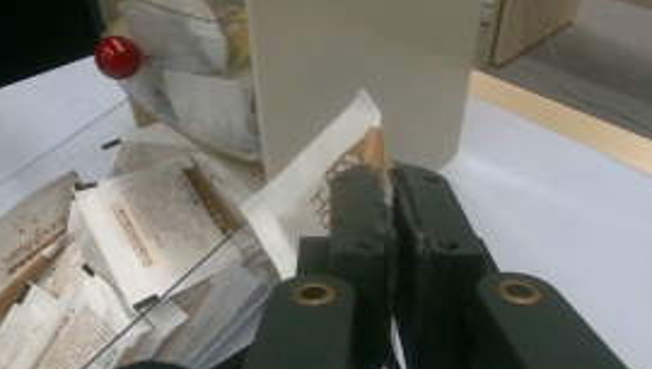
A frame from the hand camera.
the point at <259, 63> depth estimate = 18.0 centimeters
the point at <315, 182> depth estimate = 13.6 centimeters
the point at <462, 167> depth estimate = 36.2 centimeters
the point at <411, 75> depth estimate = 25.6 centimeters
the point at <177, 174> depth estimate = 24.7 centimeters
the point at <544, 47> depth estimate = 178.7 centimeters
